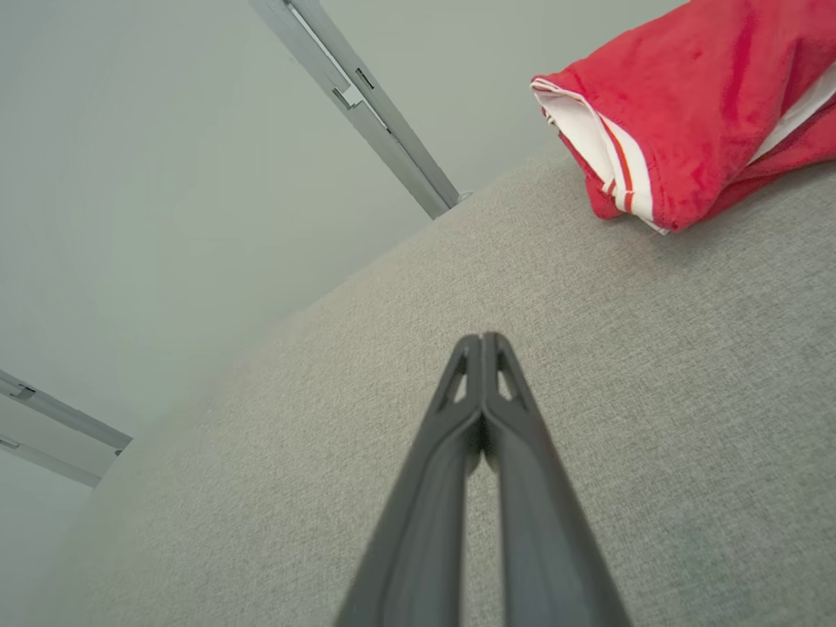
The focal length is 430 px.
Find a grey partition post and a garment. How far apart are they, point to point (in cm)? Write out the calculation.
Grey partition post: pixel (299, 23), depth ~ 59.1 cm
Garment: pixel (666, 107), depth ~ 22.7 cm
Difference across the image ~ 45.0 cm
Depth difference = 59.1 - 22.7 = 36.4 cm
Distance = sqrt(difference across the image**2 + depth difference**2) = sqrt(45.0**2 + 36.4**2) = 57.9 cm
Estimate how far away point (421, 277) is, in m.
0.36
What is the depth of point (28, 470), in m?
0.82
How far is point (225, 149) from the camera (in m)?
0.67
